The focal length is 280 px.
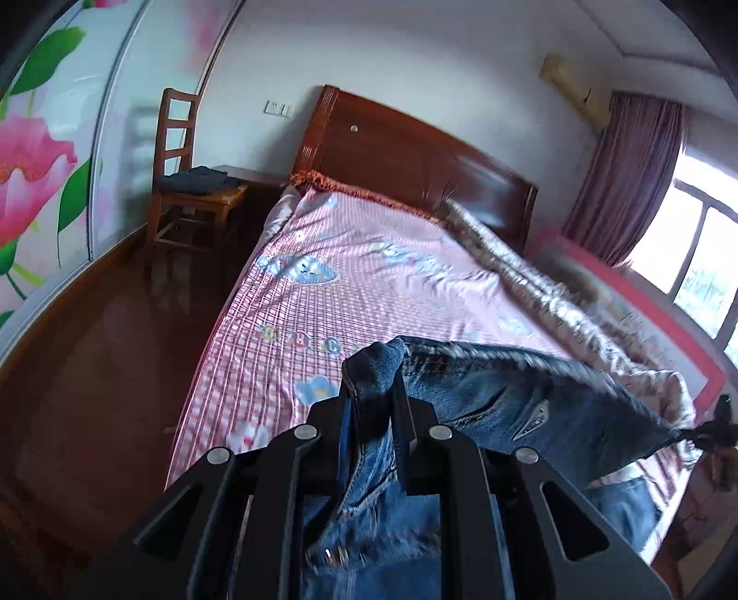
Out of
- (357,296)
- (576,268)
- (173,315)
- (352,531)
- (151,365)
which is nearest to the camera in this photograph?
(352,531)

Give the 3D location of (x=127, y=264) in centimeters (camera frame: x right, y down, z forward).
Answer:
(-118.0, -22.2, 101.2)

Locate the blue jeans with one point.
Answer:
[531, 397]

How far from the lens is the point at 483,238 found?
1.304 metres

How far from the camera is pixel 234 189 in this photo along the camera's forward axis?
1058 mm

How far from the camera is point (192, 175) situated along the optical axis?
91.8cm

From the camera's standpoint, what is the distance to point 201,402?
0.237 metres

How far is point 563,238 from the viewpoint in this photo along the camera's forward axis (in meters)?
1.659

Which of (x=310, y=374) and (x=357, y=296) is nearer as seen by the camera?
(x=310, y=374)

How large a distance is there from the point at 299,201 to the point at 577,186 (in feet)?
8.354

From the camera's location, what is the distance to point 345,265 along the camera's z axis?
0.689m

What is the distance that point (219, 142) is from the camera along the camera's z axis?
139.8 centimetres

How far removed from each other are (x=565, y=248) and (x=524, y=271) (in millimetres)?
827

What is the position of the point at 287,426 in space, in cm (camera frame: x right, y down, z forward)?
(-8.2, 11.9, 26.3)

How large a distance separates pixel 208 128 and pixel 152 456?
1800 mm

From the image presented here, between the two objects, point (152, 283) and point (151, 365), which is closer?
point (151, 365)

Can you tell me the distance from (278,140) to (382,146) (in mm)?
647

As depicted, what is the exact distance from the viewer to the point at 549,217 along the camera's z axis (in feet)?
6.881
